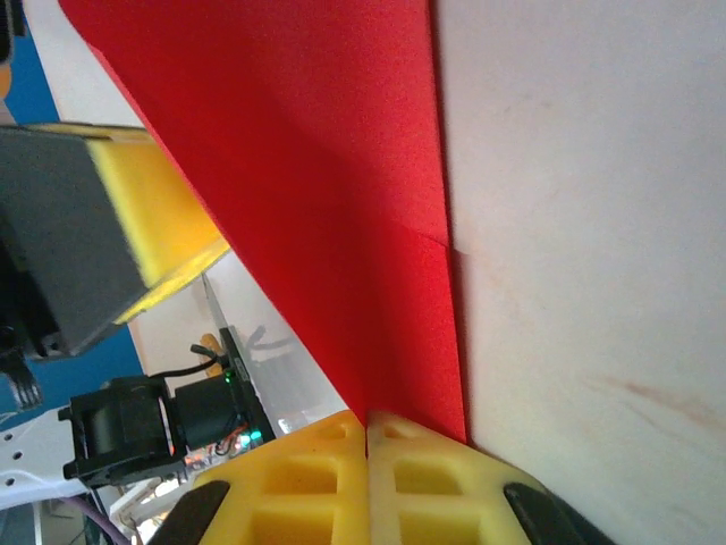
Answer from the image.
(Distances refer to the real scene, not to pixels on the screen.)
<question>Could you work out the distance between pixel 444,151 and pixel 82,450? Answer in a sentence.</question>
<answer>In the real scene, pixel 444,151 and pixel 82,450 are separated by 40.8 cm, point to point.</answer>
<question>Give me the range from the camera to pixel 441,83. Answer in a sentence.</question>
<answer>Pixel 441,83 has a depth from the camera of 6.2 cm.</answer>
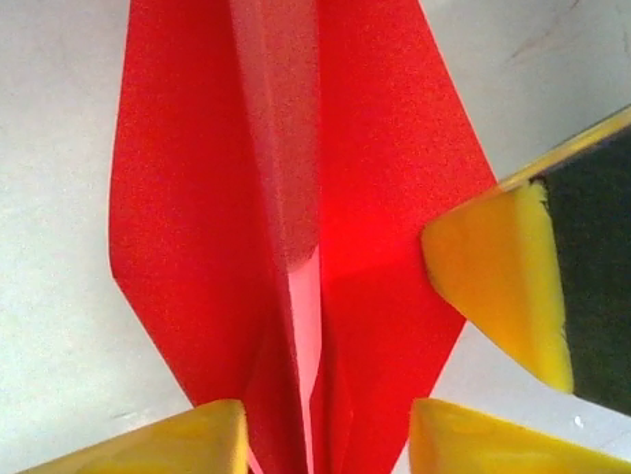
<question>Could you work out the distance between pixel 401,171 and pixel 143,314? Answer in a sentence.</question>
<answer>In the real scene, pixel 401,171 and pixel 143,314 are separated by 7.1 cm, point to point.</answer>
<question>Give me the range from the camera to pixel 401,171. Answer in a sentence.</question>
<answer>Pixel 401,171 has a depth from the camera of 12.5 cm.</answer>
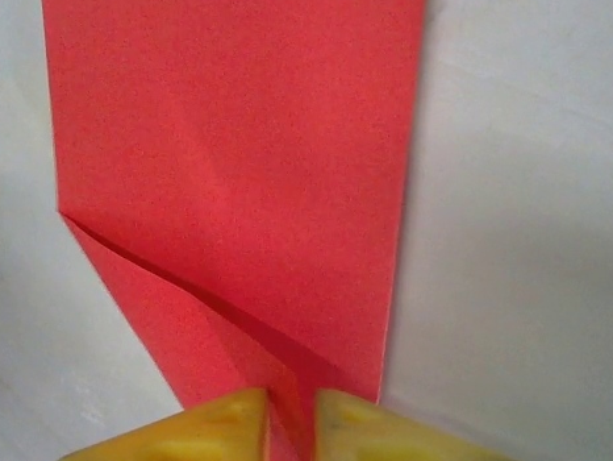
<question>Could you work out the distance between pixel 475,161 and pixel 391,310? Answer in a sentence.</question>
<answer>In the real scene, pixel 475,161 and pixel 391,310 are separated by 3.2 cm, point to point.</answer>
<question>Give me the range from the camera to pixel 134,235. Answer in a sentence.</question>
<answer>Pixel 134,235 has a depth from the camera of 13.4 cm.</answer>
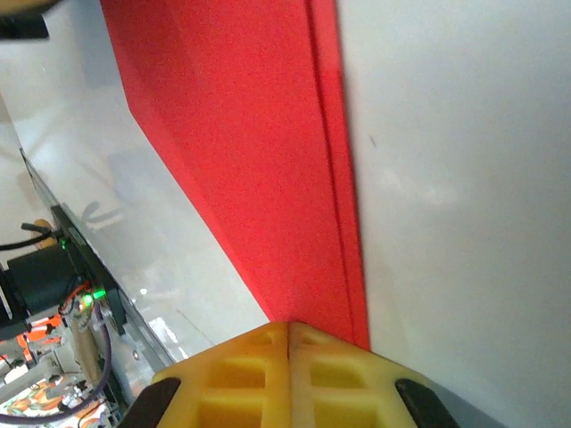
<question>Could you work out the distance between pixel 234,24 and pixel 51,42? Answer in a sentence.</question>
<answer>In the real scene, pixel 234,24 and pixel 51,42 are separated by 17.5 cm, point to point.</answer>
<question>Give me the range from the camera to pixel 234,24. Answer in a sentence.</question>
<answer>Pixel 234,24 has a depth from the camera of 6.9 cm.</answer>
